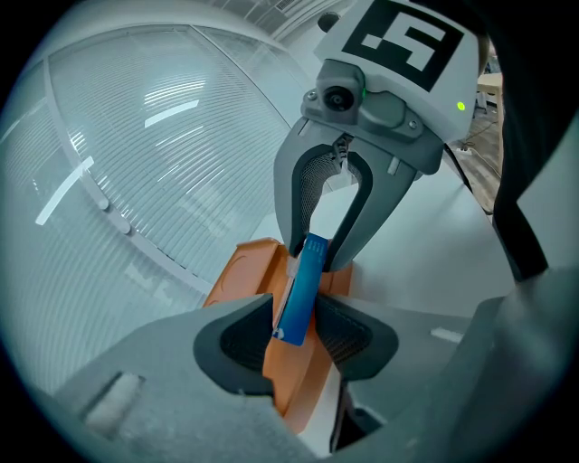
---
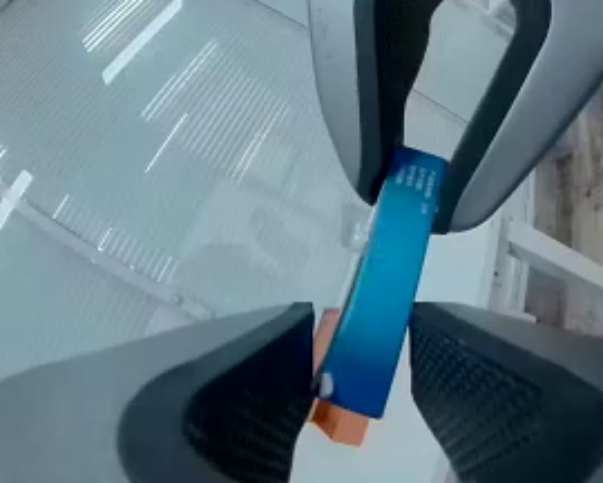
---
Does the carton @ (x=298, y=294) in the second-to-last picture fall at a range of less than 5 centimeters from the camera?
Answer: No.
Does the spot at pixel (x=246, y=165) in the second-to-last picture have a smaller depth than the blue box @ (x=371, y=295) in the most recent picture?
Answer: No.
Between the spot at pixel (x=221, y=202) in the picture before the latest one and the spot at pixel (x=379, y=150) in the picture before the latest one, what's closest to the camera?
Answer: spot at pixel (x=379, y=150) in the picture before the latest one
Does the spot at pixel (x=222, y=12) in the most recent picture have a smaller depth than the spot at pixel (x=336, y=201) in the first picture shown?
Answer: No.
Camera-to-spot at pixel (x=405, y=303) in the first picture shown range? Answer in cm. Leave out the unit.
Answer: 11.9
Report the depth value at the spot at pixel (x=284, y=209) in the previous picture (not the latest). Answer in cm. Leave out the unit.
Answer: 13.2
